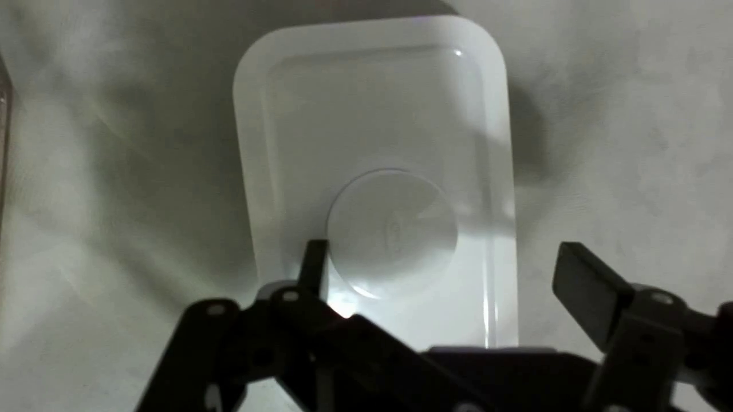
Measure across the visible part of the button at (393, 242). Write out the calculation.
Physical size ~ 5.6 cm
Endpoints: (369, 174), (411, 292)
Apparent size = sqrt((411 - 369)**2 + (292 - 174)**2) = 125 px
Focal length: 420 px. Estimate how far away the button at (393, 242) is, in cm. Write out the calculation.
Distance from the camera = focal length * physical size / apparent size = 420 * 5.6 / 125 = 18.8 cm
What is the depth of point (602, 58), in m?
0.20
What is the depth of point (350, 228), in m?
0.18
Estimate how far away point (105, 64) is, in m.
0.17
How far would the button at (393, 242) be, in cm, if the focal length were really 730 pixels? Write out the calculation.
Distance from the camera = focal length * physical size / apparent size = 730 * 5.6 / 125 = 32.7 cm
